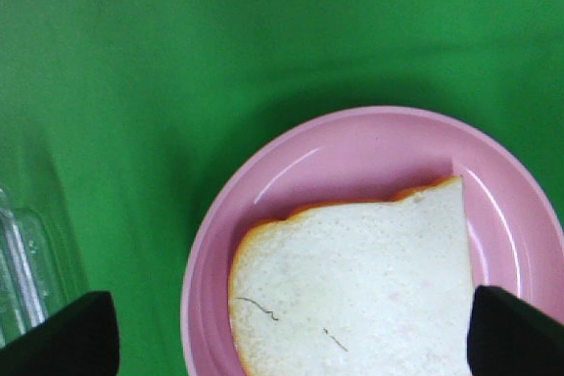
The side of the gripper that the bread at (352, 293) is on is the right.
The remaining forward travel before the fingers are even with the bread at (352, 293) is 11.4cm.
